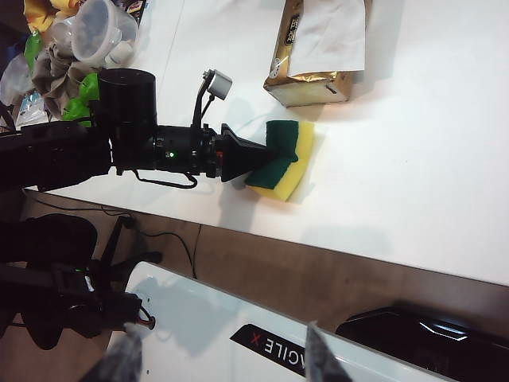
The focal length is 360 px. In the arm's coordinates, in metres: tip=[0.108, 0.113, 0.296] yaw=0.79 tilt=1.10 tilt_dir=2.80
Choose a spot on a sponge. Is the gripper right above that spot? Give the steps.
Sponge: at (274, 181)
Where the gripper would land: (474, 340)
Offset right in the image ≈ -0.181 m
Offset up in the image ≈ 0.177 m
Image right, in the arm's axes = (cos(yaw), sin(yaw)) = (cos(0.79), sin(0.79)) = (0.704, 0.710)
Image up, in the arm's axes = (-sin(yaw), cos(yaw)) = (-0.710, 0.704)
Move = offset right * image right + offset up * image up = -0.181 * (0.704, 0.710) + 0.177 * (-0.710, 0.704) = (-0.253, -0.004) m
Target = tip + move = (0.108, 0.113) + (-0.253, -0.004) = (-0.145, 0.109) m
Length of the move = sqrt((-0.253)^2 + (-0.004)^2) = 0.253 m
Lined up (within 0.02 m)? 0.253 >= 0.02, so no
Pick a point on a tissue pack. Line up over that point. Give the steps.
Tissue pack: at (312, 87)
Where the gripper would land: (474, 340)
Offset right in the image ≈ -0.108 m
Offset up in the image ≈ 0.267 m
Image right, in the arm's axes = (cos(yaw), sin(yaw)) = (cos(0.79), sin(0.79)) = (0.704, 0.710)
Image up, in the arm's axes = (-sin(yaw), cos(yaw)) = (-0.710, 0.704)
Move = offset right * image right + offset up * image up = -0.108 * (0.704, 0.710) + 0.267 * (-0.710, 0.704) = (-0.266, 0.111) m
Target = tip + move = (0.108, 0.113) + (-0.266, 0.111) = (-0.158, 0.224) m
Length of the move = sqrt((-0.266)^2 + 0.111^2) = 0.288 m
Lined up before the move (within 0.02 m)? 0.288 >= 0.02, so no
